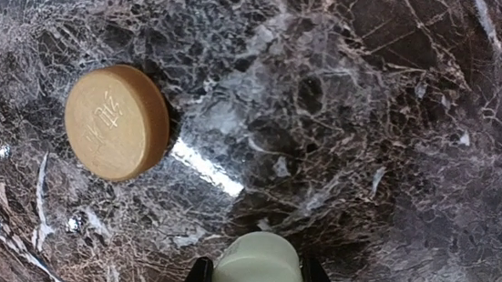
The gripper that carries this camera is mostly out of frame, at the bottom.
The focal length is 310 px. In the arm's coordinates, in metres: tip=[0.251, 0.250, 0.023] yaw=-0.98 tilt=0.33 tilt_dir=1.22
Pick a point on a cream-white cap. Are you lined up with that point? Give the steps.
Cream-white cap: at (258, 277)
Spot straight below the gripper: (257, 271)
Gap right in the picture ≈ 0.002 m
Gap up in the picture ≈ 0.007 m
Picture right, in the arm's axes = (cos(yaw), sin(yaw)) = (cos(-0.98), sin(-0.98)) = (0.557, -0.830)
Picture up, in the arm's axes = (-sin(yaw), cos(yaw)) = (0.830, 0.557)
Move = gap right · picture right + gap up · picture up = 0.002 · (0.557, -0.830) + 0.007 · (0.830, 0.557) = (0.007, 0.002) m
Target = tip + move = (0.251, 0.250) + (0.007, 0.002) = (0.258, 0.252) m
Length of the move = √(0.007² + 0.002²) = 0.007 m
Lined up (within 0.02 m)? 0.007 < 0.02, so yes
